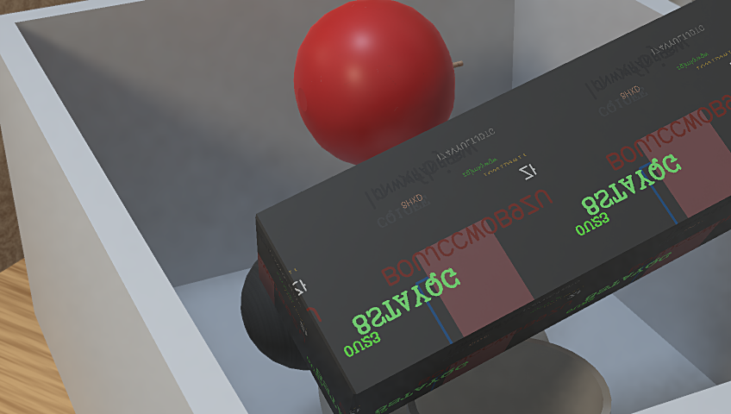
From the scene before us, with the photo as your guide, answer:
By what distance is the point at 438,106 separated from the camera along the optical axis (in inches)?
22.91

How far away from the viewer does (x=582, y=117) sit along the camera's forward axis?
18.12 inches

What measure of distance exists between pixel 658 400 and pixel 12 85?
33.2cm

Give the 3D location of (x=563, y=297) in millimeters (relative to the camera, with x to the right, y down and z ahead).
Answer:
(70, 32, 459)

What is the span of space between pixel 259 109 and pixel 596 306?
0.208 m

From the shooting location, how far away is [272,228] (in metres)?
0.438

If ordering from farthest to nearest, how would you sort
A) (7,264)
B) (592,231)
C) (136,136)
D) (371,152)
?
1. (7,264)
2. (136,136)
3. (371,152)
4. (592,231)

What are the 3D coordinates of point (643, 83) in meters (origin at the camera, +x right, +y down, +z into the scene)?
(0.100, -0.044, 0.467)

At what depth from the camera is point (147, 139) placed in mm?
672

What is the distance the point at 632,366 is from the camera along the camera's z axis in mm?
645

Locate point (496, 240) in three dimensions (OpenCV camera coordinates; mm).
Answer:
(44, 11, 441)

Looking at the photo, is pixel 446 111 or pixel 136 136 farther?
pixel 136 136

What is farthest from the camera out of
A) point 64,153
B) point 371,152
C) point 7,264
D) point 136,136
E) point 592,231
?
point 7,264

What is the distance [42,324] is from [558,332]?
0.268 meters

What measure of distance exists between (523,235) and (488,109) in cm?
4.8

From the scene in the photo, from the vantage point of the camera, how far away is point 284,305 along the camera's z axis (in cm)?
47.3

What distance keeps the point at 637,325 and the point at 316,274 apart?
11.48 inches

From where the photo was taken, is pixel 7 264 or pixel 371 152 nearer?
pixel 371 152

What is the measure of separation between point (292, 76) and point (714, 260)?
0.238 meters

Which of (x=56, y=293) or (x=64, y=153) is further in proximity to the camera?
(x=56, y=293)

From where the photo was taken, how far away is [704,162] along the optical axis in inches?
17.97

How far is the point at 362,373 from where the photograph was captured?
0.422 meters

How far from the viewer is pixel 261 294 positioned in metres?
0.533
